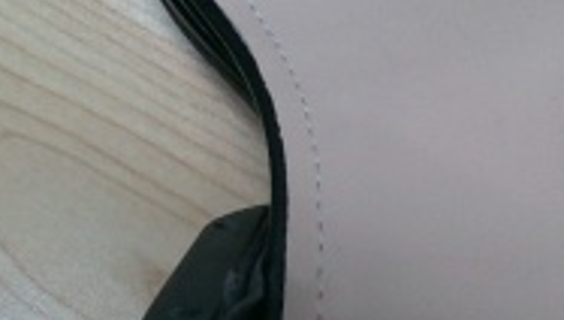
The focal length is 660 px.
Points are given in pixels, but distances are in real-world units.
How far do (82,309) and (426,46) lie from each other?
78mm

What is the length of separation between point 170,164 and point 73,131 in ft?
0.063

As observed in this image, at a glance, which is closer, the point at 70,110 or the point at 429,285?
the point at 429,285

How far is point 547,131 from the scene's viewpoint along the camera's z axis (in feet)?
0.243

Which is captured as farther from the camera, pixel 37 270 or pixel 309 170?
pixel 37 270

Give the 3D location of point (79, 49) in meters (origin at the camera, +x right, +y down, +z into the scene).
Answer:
(-0.036, -0.020, 0.129)

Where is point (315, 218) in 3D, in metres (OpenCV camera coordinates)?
(0.004, 0.007, 0.074)

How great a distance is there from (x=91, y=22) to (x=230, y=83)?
0.095 ft

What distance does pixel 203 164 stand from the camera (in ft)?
0.396

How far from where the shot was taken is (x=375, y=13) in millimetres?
82

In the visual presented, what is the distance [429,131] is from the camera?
76 mm

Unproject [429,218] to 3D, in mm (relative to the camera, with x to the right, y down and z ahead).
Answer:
(17, 7, 72)

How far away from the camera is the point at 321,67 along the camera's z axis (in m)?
0.081

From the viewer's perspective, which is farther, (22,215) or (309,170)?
(22,215)

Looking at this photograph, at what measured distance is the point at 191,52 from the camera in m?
0.125

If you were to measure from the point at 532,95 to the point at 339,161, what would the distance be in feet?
0.080

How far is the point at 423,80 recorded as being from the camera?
79mm

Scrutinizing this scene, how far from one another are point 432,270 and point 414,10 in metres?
0.033

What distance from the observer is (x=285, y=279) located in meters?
0.073

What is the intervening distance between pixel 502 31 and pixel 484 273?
0.099ft

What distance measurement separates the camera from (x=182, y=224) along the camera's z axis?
12.0 centimetres
